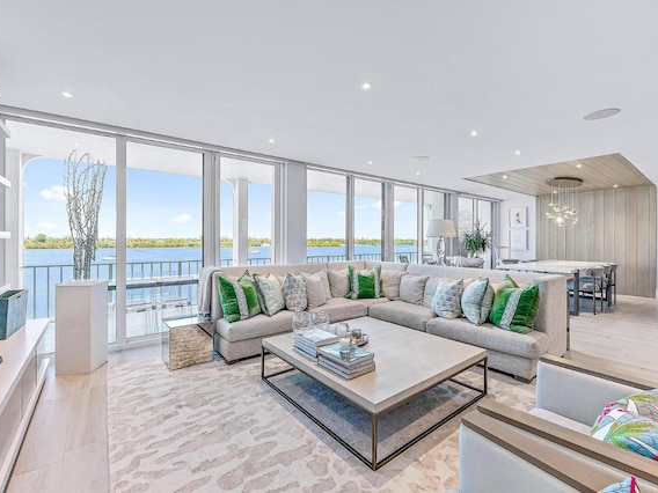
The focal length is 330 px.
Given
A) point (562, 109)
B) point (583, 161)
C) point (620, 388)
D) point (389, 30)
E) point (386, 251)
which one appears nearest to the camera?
point (620, 388)

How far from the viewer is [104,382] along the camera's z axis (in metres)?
2.84

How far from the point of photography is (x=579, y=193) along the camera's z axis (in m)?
8.42

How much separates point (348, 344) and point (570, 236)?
8671 millimetres

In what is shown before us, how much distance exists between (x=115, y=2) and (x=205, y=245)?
9.67 ft

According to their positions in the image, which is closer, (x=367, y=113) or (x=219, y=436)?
(x=219, y=436)

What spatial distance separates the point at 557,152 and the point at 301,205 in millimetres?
3694

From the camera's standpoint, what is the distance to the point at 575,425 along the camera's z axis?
157 cm

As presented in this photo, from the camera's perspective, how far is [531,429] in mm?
1175

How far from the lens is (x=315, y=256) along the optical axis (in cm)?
588

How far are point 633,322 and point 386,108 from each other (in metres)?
5.10

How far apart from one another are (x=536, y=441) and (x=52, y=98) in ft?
13.5

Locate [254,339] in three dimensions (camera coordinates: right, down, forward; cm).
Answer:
(-77, 96, 335)

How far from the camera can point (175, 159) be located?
4.33 m

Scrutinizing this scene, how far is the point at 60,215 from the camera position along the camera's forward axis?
3460mm

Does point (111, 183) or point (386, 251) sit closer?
point (111, 183)

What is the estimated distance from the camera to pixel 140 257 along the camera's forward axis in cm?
403

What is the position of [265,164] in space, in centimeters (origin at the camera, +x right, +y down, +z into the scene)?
(-98, -126, 503)

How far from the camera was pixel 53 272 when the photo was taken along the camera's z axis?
3834mm

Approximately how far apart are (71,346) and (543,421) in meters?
3.64

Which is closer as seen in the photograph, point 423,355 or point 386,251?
point 423,355

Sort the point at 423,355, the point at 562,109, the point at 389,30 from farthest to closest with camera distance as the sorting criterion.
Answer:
the point at 562,109, the point at 423,355, the point at 389,30

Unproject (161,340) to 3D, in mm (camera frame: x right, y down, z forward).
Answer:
(-1872, 1053, 3596)
